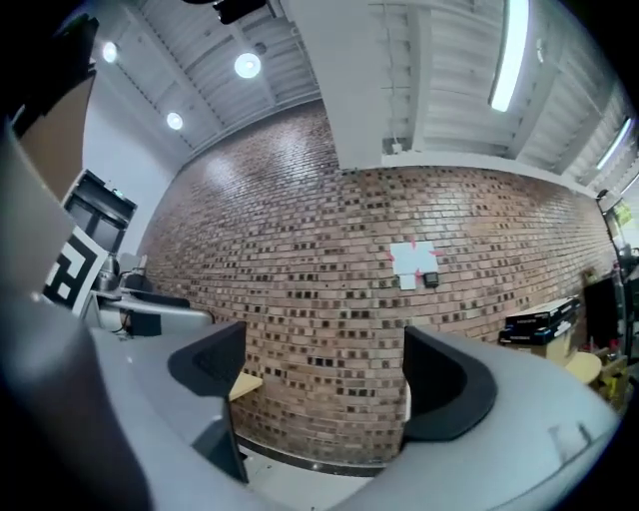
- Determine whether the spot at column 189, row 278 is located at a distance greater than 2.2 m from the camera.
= No.
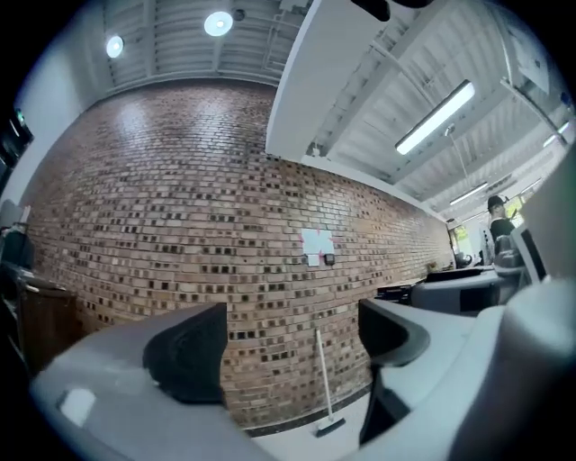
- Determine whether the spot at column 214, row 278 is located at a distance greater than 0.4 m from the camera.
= Yes.
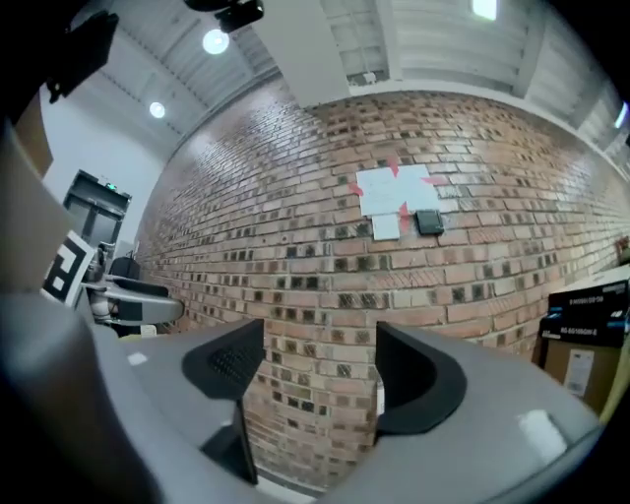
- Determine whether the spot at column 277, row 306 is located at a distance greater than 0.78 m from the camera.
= No.
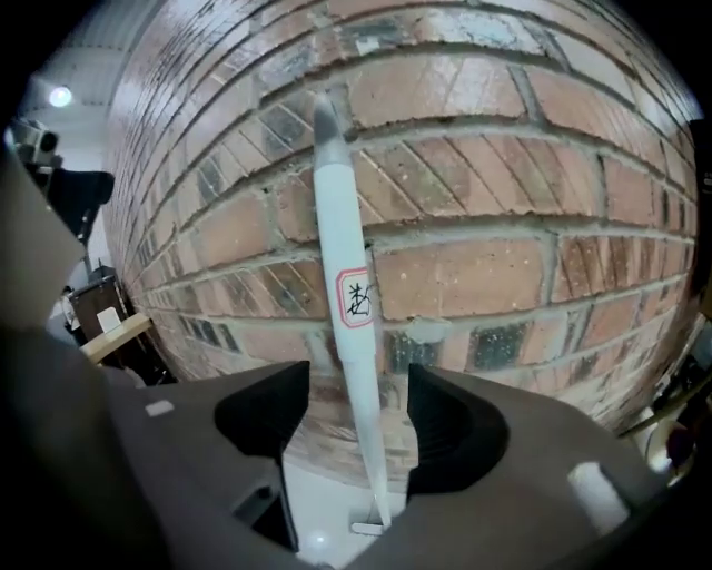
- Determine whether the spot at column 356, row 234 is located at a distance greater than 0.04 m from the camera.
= Yes.
